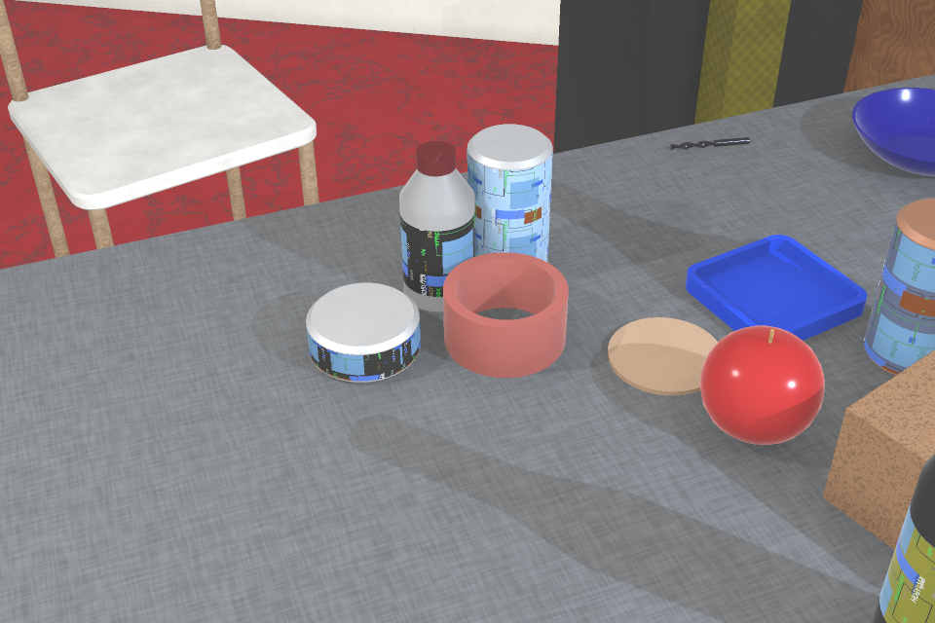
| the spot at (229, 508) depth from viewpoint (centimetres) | 77.3 |
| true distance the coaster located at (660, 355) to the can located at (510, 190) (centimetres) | 16.9 |
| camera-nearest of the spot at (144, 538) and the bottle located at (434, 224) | spot at (144, 538) |
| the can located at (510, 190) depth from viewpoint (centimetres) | 89.2 |
